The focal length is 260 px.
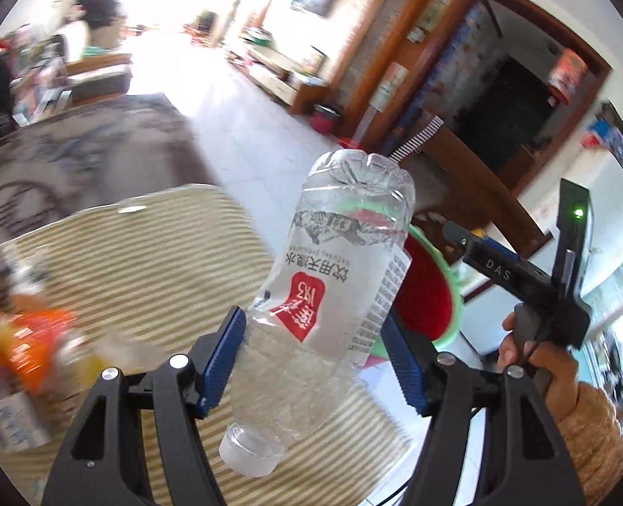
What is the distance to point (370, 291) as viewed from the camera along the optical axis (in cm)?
9.6

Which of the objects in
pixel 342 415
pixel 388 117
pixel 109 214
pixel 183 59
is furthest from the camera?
pixel 183 59

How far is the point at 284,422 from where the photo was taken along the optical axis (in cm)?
9.2

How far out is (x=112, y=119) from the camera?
36.2cm

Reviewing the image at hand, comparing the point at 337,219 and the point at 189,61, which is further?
the point at 189,61

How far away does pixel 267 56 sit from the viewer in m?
2.271

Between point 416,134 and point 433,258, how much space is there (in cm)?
30.0

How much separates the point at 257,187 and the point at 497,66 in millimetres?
3487

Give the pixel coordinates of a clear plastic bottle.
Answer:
(336,299)

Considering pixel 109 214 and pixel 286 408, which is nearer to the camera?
pixel 286 408

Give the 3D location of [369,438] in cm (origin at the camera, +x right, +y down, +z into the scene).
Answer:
(6.5, 21.3, 23.0)

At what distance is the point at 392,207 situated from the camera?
3.92 inches

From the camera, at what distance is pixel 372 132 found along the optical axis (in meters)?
2.014

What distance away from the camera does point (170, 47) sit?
104.50 inches

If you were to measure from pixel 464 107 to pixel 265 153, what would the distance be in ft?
9.013

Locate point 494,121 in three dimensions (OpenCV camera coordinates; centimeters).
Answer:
(266.0, -188.8, 262.3)

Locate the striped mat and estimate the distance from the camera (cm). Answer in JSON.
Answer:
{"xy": [141, 250], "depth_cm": 26.0}

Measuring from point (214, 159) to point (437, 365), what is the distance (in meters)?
1.710

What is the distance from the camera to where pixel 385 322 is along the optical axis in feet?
0.342
